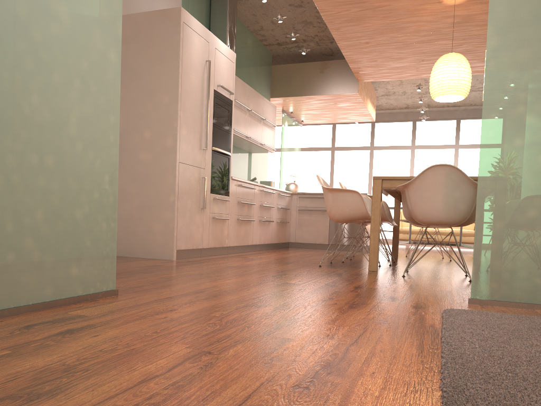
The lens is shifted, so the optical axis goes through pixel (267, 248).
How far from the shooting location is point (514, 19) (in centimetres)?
229

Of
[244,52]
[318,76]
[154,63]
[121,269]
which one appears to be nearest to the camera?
[121,269]

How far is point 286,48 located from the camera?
26.4 feet

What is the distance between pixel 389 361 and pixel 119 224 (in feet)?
12.1

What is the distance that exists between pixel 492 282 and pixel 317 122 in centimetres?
832

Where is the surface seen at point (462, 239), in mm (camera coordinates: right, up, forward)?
(4040, 178, 9665)

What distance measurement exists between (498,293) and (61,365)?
2.07 meters

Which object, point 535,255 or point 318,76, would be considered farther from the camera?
point 318,76

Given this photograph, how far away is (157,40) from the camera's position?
4.27 metres

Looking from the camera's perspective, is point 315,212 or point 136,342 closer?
point 136,342

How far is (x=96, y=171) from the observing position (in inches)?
80.6

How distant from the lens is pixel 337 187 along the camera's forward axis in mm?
12412

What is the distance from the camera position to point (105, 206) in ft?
6.95

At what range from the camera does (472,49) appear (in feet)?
20.3

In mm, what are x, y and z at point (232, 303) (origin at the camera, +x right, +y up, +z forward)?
(-159, -250, 2125)

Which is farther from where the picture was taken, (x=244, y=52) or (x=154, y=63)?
(x=244, y=52)

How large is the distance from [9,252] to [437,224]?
118 inches

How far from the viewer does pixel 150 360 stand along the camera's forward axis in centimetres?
121

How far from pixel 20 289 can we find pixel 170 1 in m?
4.63

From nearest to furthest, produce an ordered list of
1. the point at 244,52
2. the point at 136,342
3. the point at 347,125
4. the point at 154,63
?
the point at 136,342 → the point at 154,63 → the point at 244,52 → the point at 347,125

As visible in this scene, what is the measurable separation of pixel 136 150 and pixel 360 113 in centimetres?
598

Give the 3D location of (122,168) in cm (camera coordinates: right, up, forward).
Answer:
(-138, 76, 445)

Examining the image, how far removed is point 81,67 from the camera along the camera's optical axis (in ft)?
6.33
